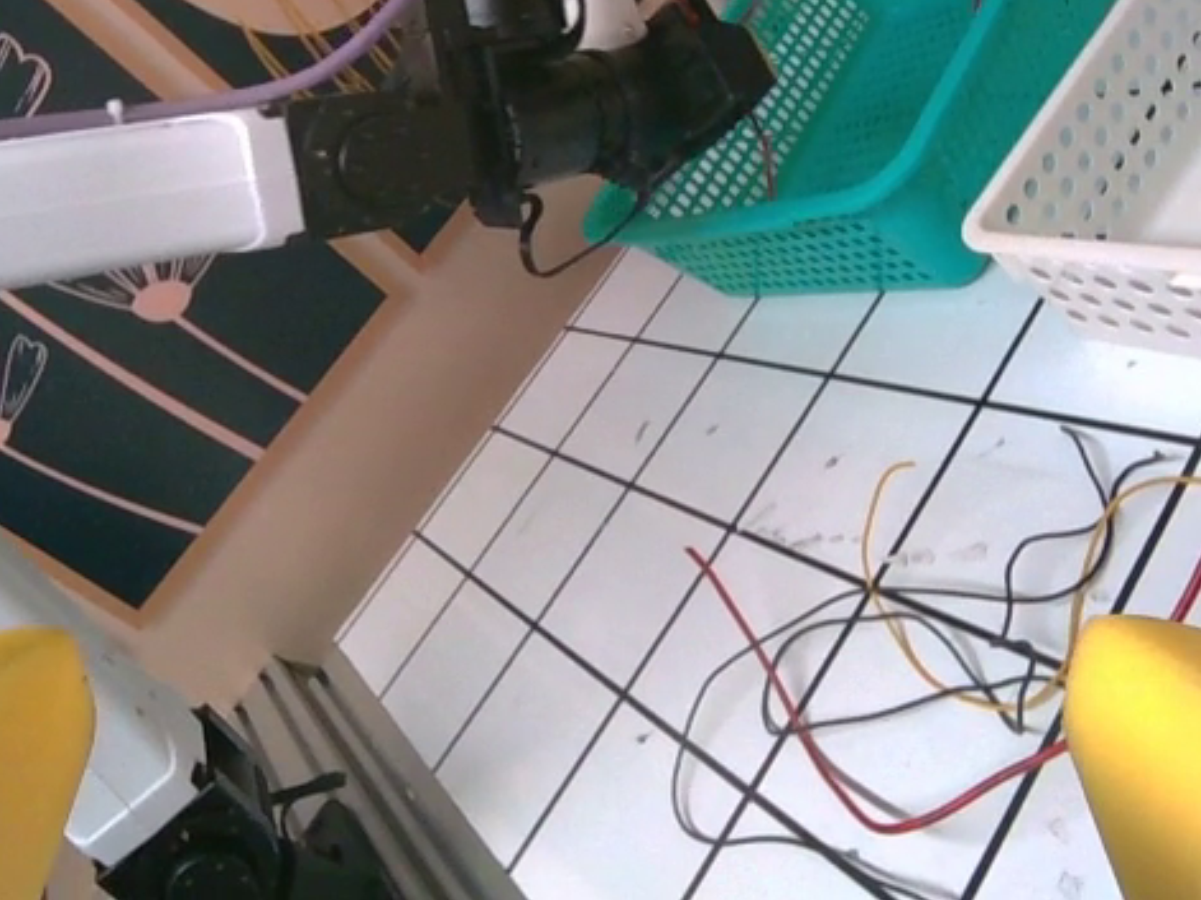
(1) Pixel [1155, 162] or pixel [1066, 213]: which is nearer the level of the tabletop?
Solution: Pixel [1155, 162].
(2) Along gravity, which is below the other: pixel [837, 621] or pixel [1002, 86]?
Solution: Pixel [837, 621].
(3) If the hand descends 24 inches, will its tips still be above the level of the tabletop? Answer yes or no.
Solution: No.
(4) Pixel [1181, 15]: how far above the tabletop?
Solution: Roughly 2.1 inches.
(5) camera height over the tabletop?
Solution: Roughly 13.5 inches.
